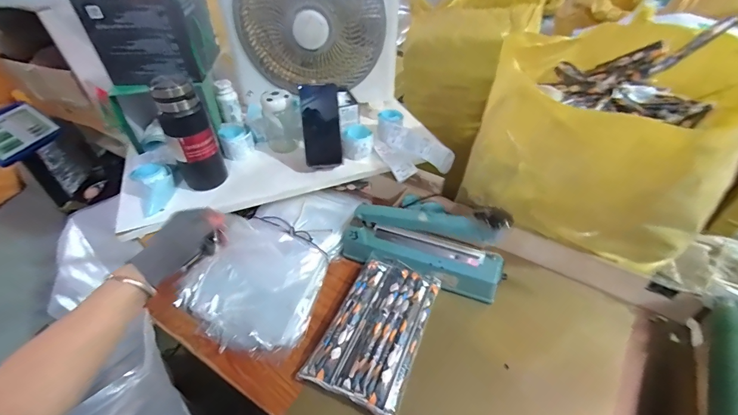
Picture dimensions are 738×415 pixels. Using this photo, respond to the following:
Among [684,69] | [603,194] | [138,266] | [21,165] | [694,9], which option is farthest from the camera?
[21,165]

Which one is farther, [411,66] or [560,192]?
[411,66]

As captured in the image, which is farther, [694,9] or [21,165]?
[21,165]

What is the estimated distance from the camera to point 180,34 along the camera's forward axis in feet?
2.044

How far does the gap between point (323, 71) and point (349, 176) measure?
0.308 m

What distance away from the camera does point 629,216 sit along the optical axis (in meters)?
0.544

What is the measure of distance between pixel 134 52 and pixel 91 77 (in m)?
0.690

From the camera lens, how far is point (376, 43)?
796 mm

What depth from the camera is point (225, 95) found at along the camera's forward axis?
0.799 m

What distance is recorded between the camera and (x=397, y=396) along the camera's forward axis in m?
0.509

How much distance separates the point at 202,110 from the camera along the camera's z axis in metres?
0.607

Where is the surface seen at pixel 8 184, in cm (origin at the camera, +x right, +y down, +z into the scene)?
(-165.3, -10.5, 157.4)

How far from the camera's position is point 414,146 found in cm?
78.6

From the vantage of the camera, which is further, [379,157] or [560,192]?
[379,157]

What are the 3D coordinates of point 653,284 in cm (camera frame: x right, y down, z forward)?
(50.5, 13.6, 61.1)

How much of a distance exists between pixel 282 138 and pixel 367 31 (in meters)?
0.308

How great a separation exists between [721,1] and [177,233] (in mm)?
1712

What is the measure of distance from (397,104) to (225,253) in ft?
1.855

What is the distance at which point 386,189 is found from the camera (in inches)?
34.08

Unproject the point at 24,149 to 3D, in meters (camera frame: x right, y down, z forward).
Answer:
(-1.147, -0.191, 1.143)

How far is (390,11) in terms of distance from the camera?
2.487ft

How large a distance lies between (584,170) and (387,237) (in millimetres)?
350

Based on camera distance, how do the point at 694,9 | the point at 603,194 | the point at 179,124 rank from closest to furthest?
1. the point at 603,194
2. the point at 179,124
3. the point at 694,9
